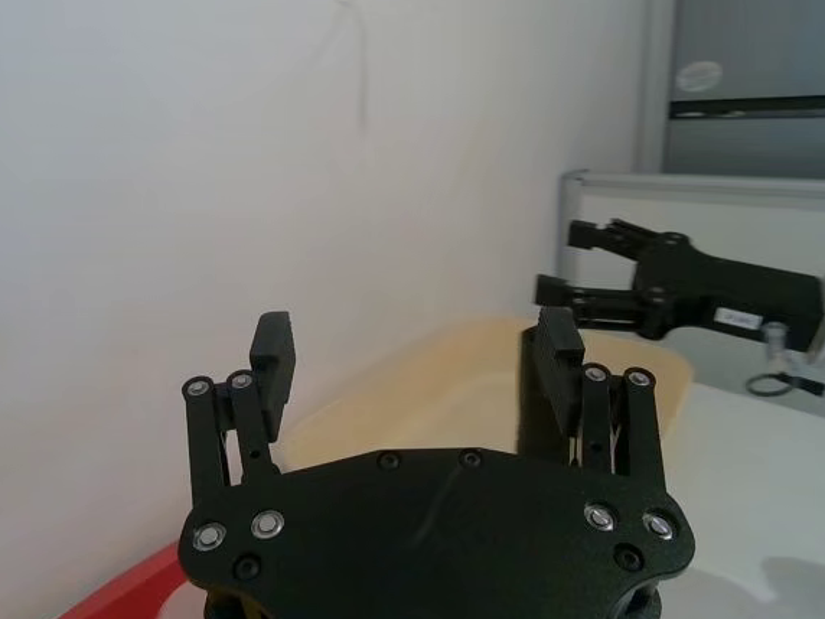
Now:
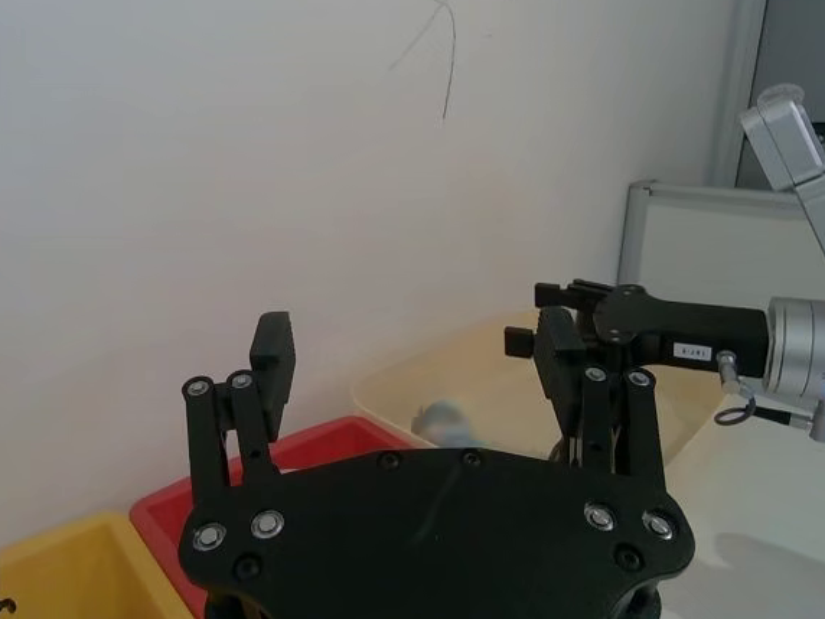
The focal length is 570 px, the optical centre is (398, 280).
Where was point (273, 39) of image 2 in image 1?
[147, 58]
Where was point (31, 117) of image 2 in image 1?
out of view
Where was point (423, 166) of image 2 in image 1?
[340, 185]
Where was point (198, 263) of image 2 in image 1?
[79, 326]
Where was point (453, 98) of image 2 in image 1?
[368, 108]
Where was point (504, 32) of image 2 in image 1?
[418, 31]
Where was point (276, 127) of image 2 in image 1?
[161, 159]
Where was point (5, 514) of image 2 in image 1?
out of view
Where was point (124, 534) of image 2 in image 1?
out of view
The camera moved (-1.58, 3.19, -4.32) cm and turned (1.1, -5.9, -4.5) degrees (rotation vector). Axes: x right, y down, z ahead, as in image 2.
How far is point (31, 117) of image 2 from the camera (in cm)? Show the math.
Same point in image 1: out of view, so can't triangulate
Estimated depth ~ 30.3 cm
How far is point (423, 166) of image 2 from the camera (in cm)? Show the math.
Same point in image 1: (340, 185)
Lens distortion: small
Without the rotation = (340, 185) rotated by (-1.1, 5.9, 4.5) degrees = (406, 195)
Shift in y = 195 - 166 = 29 px
Pixels from centre = 195 - 280 = -85 px
Depth = (focal length * move down - pixels from centre * move ahead) / shift = (570 * 3.19 - (-85) * (-4.32)) / 29 = (1818.3 - 367.2) / 29 = 1451.1 / 29 = 50.0 cm
